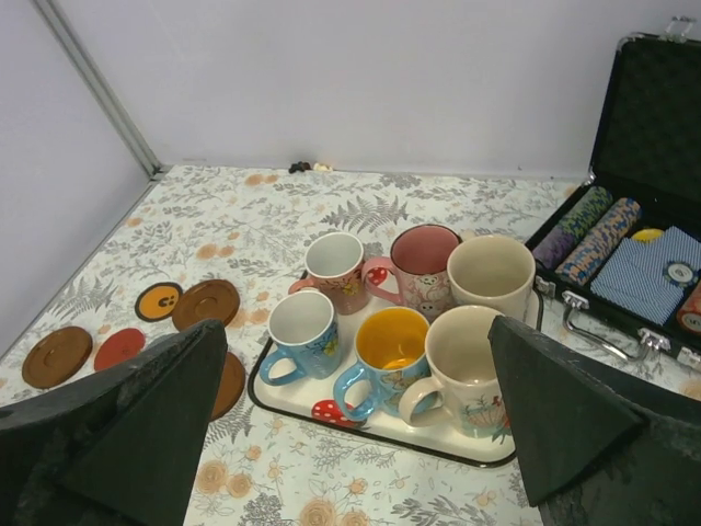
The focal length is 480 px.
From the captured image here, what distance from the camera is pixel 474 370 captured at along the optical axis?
543mm

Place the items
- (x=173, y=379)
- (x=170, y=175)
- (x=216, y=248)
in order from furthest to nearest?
(x=170, y=175)
(x=216, y=248)
(x=173, y=379)

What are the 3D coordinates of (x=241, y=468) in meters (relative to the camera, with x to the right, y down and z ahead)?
(-0.132, 0.250, 0.573)

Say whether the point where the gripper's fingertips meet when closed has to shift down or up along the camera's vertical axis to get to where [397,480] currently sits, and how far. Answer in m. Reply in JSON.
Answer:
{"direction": "down", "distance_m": 0.223}

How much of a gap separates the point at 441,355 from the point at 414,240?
0.163 meters

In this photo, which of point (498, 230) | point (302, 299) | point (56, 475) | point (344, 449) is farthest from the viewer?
point (498, 230)

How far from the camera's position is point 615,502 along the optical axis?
7.6cm

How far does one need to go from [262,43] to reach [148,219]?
42.0cm

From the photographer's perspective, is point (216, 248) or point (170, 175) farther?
point (170, 175)

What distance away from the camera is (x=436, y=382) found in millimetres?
455

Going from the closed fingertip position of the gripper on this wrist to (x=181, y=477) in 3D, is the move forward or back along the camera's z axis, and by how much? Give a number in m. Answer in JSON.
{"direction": "back", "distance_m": 0.036}

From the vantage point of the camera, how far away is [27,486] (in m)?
0.063

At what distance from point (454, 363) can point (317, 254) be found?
23.7cm

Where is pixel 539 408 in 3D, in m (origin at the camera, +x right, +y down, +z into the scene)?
(0.044, 0.034, 0.109)

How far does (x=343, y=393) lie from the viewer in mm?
505

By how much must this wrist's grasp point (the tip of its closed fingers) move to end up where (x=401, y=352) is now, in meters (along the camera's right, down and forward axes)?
(0.060, 0.089, 0.429)

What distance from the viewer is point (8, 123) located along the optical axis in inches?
33.21

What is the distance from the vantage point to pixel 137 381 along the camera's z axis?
0.094 metres

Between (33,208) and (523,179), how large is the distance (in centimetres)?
90.0

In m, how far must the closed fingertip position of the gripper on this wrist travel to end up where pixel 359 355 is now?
0.362

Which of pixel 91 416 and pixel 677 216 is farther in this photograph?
pixel 677 216

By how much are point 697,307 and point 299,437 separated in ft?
1.627

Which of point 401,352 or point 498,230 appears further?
point 498,230

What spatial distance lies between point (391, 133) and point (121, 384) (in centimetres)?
80.7

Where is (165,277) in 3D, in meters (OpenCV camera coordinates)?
(-0.324, 0.026, 0.838)

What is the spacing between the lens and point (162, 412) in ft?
0.338

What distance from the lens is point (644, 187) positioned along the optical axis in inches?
26.13
